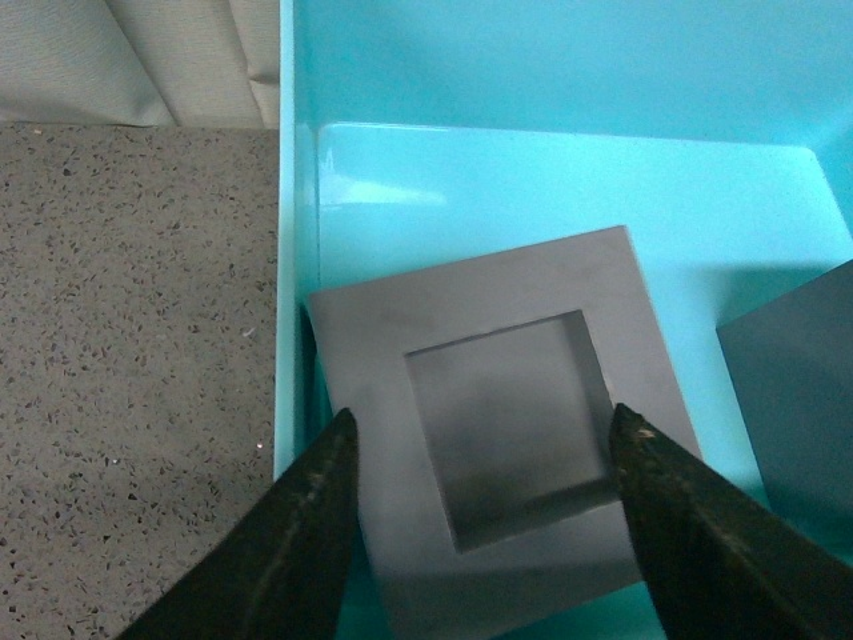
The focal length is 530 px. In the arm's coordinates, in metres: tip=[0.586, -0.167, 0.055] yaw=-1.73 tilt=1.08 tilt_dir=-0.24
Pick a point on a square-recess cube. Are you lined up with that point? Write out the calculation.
Square-recess cube: pixel (535, 287)
Going straight down, the gripper lands at: (444, 473)
Gap right in the picture ≈ 0.026 m
Gap up in the picture ≈ 0.055 m
Picture right, in the arm's axes = (cos(yaw), sin(yaw)) = (cos(-1.73), sin(-1.73)) = (-0.159, -0.987)
Picture up, in the arm's axes = (-sin(yaw), cos(yaw)) = (0.987, -0.159)
Move = gap right × picture right + gap up × picture up = 0.026 × (-0.159, -0.987) + 0.055 × (0.987, -0.159) = (0.050, -0.034) m
Goal = tip + move = (0.586, -0.167) + (0.050, -0.034) = (0.636, -0.201) m
Distance to move = √(0.050² + (-0.034)²) = 0.060 m
Lined up (within 0.02 m)? 0.060 ≥ 0.02, so no
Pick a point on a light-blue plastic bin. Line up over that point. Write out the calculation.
Light-blue plastic bin: pixel (535, 80)
Going straight down, the gripper lands at: (444, 473)
Gap right in the picture ≈ 0.049 m
Gap up in the picture ≈ 0.195 m
Picture right, in the arm's axes = (cos(yaw), sin(yaw)) = (cos(-1.73), sin(-1.73)) = (-0.159, -0.987)
Picture up, in the arm's axes = (-sin(yaw), cos(yaw)) = (0.987, -0.159)
Move = gap right × picture right + gap up × picture up = 0.049 × (-0.159, -0.987) + 0.195 × (0.987, -0.159) = (0.185, -0.079) m
Goal = tip + move = (0.586, -0.167) + (0.185, -0.079) = (0.771, -0.246) m
Distance to move = √(0.185² + (-0.079)²) = 0.201 m
Lined up to begin with (within 0.02 m)? 0.201 ≥ 0.02, so no
